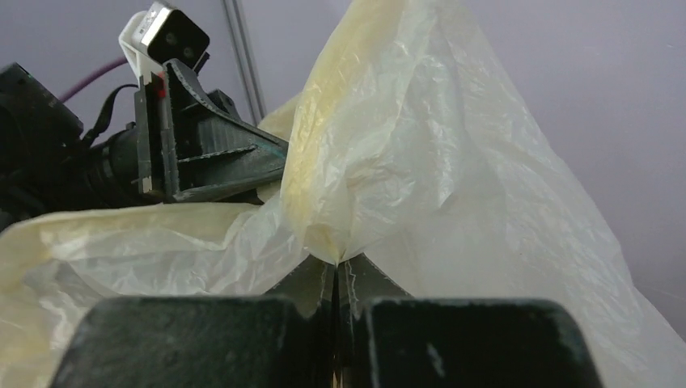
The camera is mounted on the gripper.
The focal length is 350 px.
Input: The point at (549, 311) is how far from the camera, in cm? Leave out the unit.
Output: 3.2
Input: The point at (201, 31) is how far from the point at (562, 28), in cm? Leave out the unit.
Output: 38.4
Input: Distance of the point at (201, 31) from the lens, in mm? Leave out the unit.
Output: 277
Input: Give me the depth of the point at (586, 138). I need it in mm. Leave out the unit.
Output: 427
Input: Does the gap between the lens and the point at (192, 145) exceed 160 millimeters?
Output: yes
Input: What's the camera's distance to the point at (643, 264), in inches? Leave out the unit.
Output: 17.8
